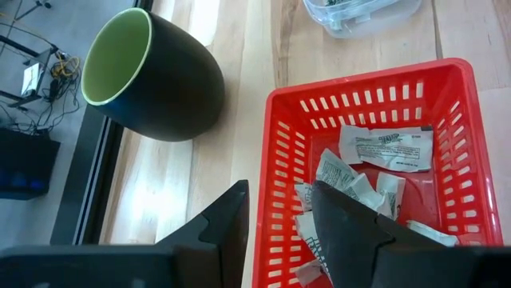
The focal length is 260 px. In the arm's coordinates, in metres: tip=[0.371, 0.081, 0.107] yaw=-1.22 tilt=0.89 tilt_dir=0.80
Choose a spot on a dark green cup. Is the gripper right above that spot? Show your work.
Dark green cup: at (153, 80)
Where the gripper would land: (335, 222)
Gap right in the picture ≈ -0.097 m
Gap up in the picture ≈ 0.094 m
Picture right, in the arm's axes = (cos(yaw), sin(yaw)) = (cos(-1.22), sin(-1.22)) = (0.344, -0.939)
Picture up, in the arm's axes = (-sin(yaw), cos(yaw)) = (0.939, 0.344)
Move = gap right × picture right + gap up × picture up = -0.097 × (0.344, -0.939) + 0.094 × (0.939, 0.344) = (0.055, 0.123) m
New position = tip + move = (0.371, 0.081) + (0.055, 0.123) = (0.426, 0.204) m
Distance to move = √(0.055² + 0.123²) = 0.135 m
Lined up (within 0.02 m)? 0.135 ≥ 0.02, so no
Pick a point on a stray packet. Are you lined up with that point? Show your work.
Stray packet: at (396, 149)
Where the gripper would land: (335, 222)
Gap right in the picture ≈ 0.050 m
Gap up in the picture ≈ 0.043 m
Picture right, in the arm's axes = (cos(yaw), sin(yaw)) = (cos(-1.22), sin(-1.22)) = (0.344, -0.939)
Picture up, in the arm's axes = (-sin(yaw), cos(yaw)) = (0.939, 0.344)
Move = gap right × picture right + gap up × picture up = 0.050 × (0.344, -0.939) + 0.043 × (0.939, 0.344) = (0.058, -0.032) m
New position = tip + move = (0.371, 0.081) + (0.058, -0.032) = (0.429, 0.049) m
Distance to move = √(0.058² + (-0.032)²) = 0.066 m
Lined up (within 0.02 m)? 0.066 ≥ 0.02, so no
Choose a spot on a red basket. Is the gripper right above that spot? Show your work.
Red basket: at (421, 94)
Where the gripper would land: (335, 222)
Gap right in the picture ≈ 0.068 m
Gap up in the picture ≈ 0.064 m
Picture right, in the arm's axes = (cos(yaw), sin(yaw)) = (cos(-1.22), sin(-1.22)) = (0.344, -0.939)
Picture up, in the arm's axes = (-sin(yaw), cos(yaw)) = (0.939, 0.344)
Move = gap right × picture right + gap up × picture up = 0.068 × (0.344, -0.939) + 0.064 × (0.939, 0.344) = (0.083, -0.042) m
New position = tip + move = (0.371, 0.081) + (0.083, -0.042) = (0.454, 0.039) m
Distance to move = √(0.083² + (-0.042)²) = 0.093 m
Lined up (within 0.02 m)? 0.093 ≥ 0.02, so no
